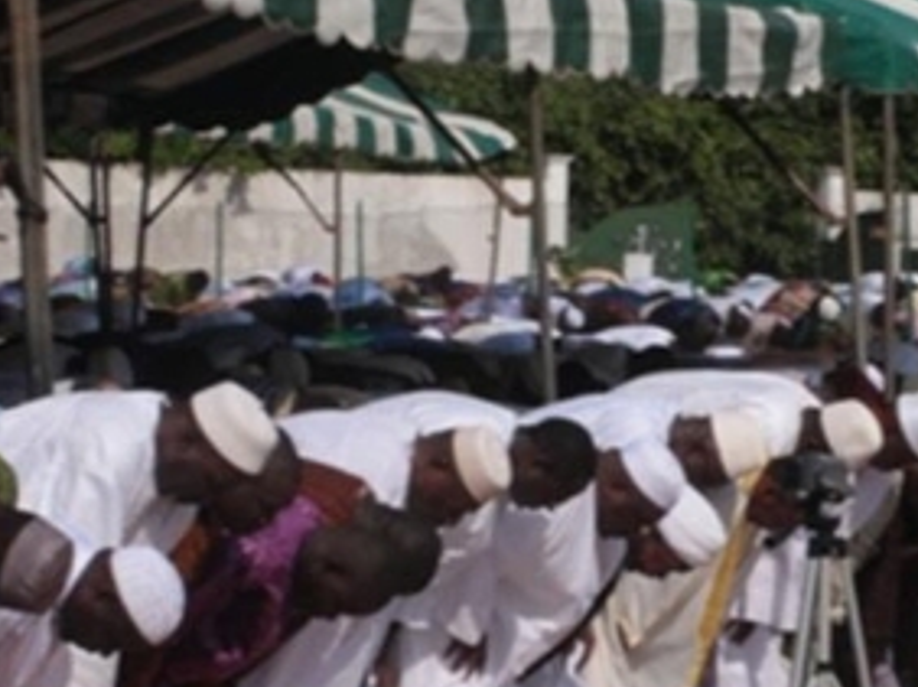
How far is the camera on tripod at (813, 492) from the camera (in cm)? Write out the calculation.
Edge pixels: (817, 452), (817, 532)
True size ~ 15.8 cm
Apparent size = 532 - 452 = 80 px
Focal length ~ 4820 px
Distance = focal length * true size / apparent size = 4820 * 15.8 / 80 = 952.0 cm
